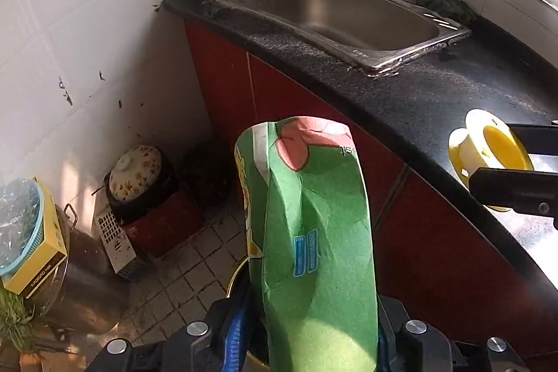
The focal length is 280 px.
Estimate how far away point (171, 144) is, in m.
1.005
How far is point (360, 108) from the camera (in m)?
0.306
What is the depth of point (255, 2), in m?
0.569
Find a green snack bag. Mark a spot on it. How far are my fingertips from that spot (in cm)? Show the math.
Where the fingertips would meet: at (303, 278), depth: about 13.1 cm
Green snack bag: at (301, 177), depth: about 9.9 cm
Forward = object depth - fingertip depth = 9.9 - 13.1 = -3.2 cm
Right of the fingertips: about -0.1 cm
Down from the fingertips: about -4.5 cm
Distance = sqrt(forward^2 + right^2 + down^2) = sqrt((-3.2)^2 + (-0.1)^2 + (-4.5)^2) = 5.5 cm
